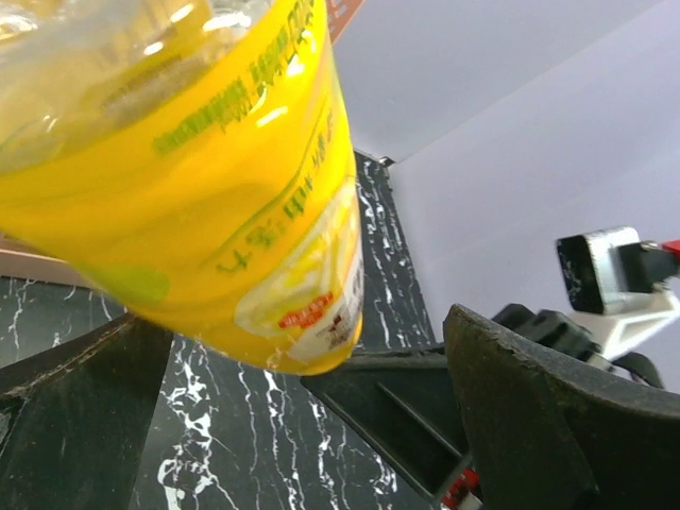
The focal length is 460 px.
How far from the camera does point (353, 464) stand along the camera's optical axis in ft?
1.795

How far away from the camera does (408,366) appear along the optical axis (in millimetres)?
213

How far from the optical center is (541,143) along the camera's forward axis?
757mm

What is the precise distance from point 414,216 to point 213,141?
0.848m

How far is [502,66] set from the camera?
76.6 centimetres

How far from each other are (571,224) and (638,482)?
719 mm

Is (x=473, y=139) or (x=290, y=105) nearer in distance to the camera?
(x=290, y=105)

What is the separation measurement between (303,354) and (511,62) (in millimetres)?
764

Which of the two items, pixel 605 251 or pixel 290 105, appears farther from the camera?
pixel 605 251

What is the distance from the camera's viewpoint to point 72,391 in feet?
0.284

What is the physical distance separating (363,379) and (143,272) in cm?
15.5

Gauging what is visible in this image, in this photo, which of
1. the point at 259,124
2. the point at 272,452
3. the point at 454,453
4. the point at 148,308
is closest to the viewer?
the point at 259,124

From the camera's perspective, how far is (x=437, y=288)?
0.844 metres

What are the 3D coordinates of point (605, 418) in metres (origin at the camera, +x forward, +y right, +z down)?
(0.069, 0.039, 0.024)

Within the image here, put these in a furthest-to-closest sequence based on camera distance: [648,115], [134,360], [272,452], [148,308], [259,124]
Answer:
1. [648,115]
2. [272,452]
3. [134,360]
4. [148,308]
5. [259,124]

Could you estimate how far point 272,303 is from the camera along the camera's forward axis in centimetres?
9.9

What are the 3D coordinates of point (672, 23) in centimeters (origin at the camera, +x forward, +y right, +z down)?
(65.6, 45.5, -31.8)

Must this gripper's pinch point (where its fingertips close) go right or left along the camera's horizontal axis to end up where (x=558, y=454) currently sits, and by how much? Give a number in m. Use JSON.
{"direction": "right", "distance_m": 0.049}

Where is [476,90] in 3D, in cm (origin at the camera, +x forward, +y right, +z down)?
(80.9, 23.5, -28.3)

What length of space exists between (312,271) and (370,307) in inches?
24.28

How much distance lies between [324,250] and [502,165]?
76.7 cm

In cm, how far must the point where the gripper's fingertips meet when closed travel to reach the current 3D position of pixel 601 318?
15.4

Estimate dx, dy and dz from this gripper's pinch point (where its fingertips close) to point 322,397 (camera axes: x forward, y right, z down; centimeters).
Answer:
(6.8, 0.3, 4.8)

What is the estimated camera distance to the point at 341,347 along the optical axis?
0.518ft

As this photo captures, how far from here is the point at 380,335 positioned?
698 mm

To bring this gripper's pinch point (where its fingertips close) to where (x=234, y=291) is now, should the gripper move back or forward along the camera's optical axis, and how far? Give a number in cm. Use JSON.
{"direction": "back", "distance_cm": 5.9}

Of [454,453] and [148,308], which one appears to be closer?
[148,308]
